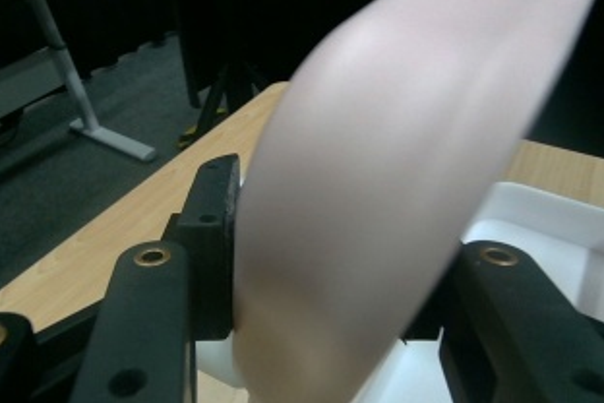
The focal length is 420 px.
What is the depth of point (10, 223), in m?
1.47
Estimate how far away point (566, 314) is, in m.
0.06
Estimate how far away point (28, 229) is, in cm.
143.9
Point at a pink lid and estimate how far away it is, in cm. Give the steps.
Position in the image: (384, 181)
Opposite edges: (276, 112), (466, 226)
Size in pixels = sqrt((466 - 276)^2 + (226 - 112)^2) = 222 px
True size ≈ 3.5 cm
Distance = focal length * true size / size in pixels = 420 * 3.5 / 222 = 6.6 cm
